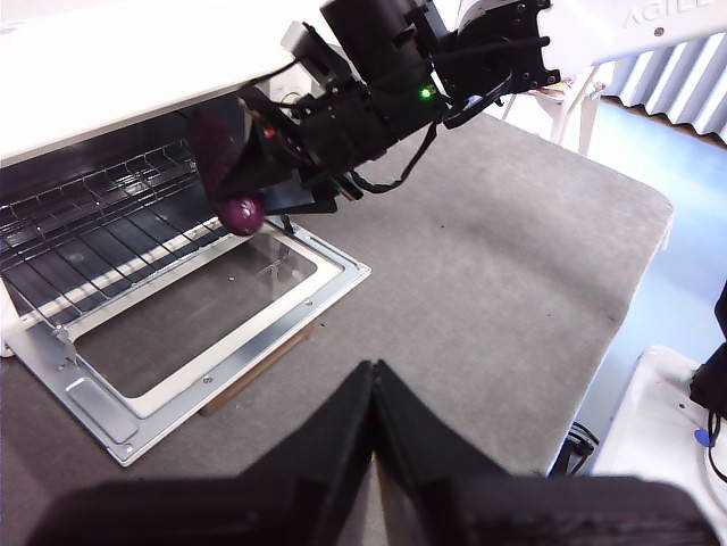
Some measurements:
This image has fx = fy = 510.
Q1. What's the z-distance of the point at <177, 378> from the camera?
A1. I'd say 42.3 cm.

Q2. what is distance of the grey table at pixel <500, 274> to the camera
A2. I'd estimate 64.9 cm.

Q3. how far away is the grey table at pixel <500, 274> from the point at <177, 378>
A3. The distance is about 40.1 cm.

